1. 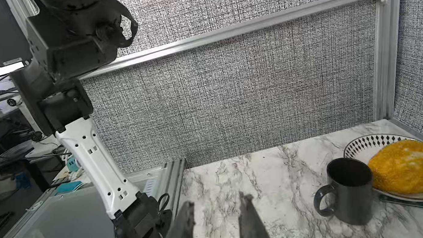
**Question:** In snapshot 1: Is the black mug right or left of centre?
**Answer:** right

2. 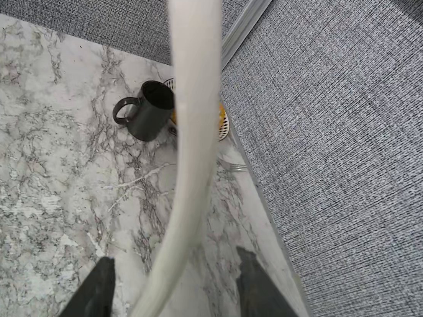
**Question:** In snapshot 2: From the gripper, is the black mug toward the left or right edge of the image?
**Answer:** left

